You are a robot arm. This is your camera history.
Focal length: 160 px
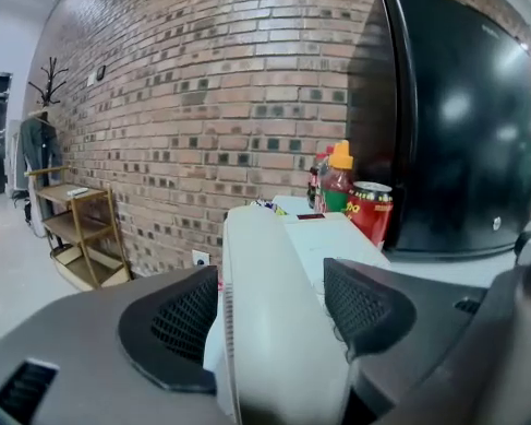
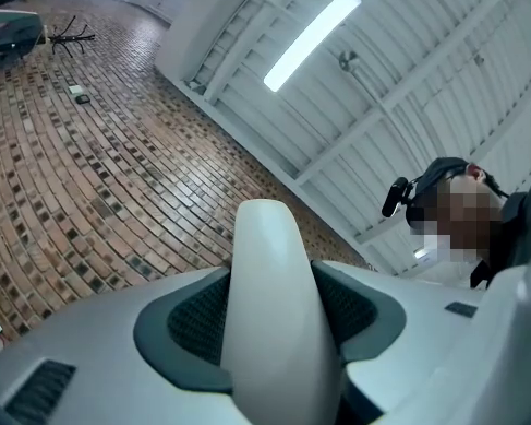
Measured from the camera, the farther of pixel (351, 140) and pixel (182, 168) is pixel (351, 140).
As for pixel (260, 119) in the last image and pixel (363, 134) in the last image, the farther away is pixel (260, 119) in the last image.
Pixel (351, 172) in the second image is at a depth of 1959 millimeters.
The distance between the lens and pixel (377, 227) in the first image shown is 196 millimeters.
